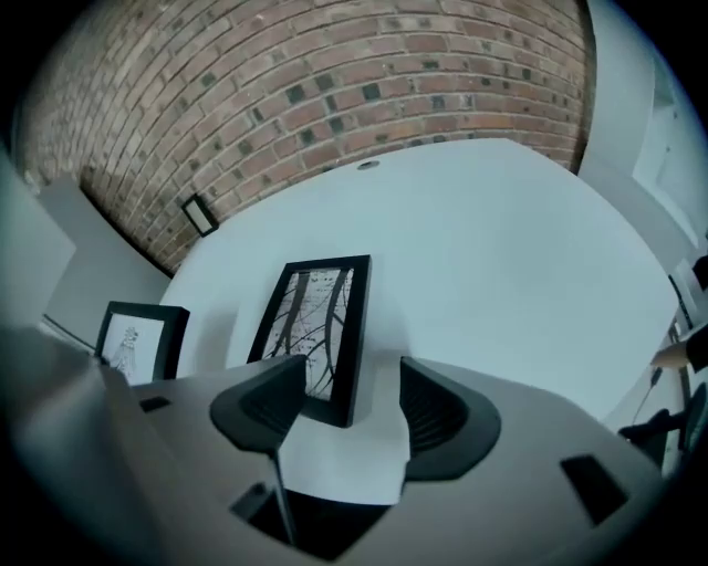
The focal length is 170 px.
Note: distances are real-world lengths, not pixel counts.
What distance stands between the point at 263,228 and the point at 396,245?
302mm

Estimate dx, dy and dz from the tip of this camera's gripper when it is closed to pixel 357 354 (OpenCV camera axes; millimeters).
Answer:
(12, 6, 19)

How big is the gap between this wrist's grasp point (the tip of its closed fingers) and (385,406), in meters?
0.054

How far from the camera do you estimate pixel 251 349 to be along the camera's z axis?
15.3 cm

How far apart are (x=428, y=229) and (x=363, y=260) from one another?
0.094 m

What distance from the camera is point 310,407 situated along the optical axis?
4.36 inches

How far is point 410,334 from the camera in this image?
0.132m

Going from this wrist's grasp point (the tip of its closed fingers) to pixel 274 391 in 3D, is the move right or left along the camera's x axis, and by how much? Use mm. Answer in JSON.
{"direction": "left", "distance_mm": 26}

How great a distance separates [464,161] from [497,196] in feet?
0.491

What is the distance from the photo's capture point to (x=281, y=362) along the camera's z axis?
79mm

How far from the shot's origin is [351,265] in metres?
0.179

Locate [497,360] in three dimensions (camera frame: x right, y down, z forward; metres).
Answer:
(0.112, 0.063, 0.097)

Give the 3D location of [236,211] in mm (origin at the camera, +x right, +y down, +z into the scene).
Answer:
(-417, -244, 514)

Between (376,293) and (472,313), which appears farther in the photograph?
(376,293)

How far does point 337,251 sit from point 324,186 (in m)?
0.248

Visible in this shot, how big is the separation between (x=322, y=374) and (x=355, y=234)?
0.570 feet

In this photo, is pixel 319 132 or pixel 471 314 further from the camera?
pixel 319 132

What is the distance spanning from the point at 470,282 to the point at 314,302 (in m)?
0.155

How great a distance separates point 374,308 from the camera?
15.5 centimetres

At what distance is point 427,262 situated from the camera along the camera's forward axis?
0.166 m

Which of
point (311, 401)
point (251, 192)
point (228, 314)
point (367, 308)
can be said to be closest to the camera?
point (311, 401)

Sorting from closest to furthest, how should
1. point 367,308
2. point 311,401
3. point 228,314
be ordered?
point 311,401 → point 367,308 → point 228,314

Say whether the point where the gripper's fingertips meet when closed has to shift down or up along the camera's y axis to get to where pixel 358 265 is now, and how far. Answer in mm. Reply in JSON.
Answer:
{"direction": "up", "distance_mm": 67}

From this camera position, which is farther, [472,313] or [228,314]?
[228,314]

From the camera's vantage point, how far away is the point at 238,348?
0.175 meters

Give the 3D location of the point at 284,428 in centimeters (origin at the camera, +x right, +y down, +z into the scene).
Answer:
(-3.4, 7.7, 6.6)

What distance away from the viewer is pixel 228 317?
21.2cm
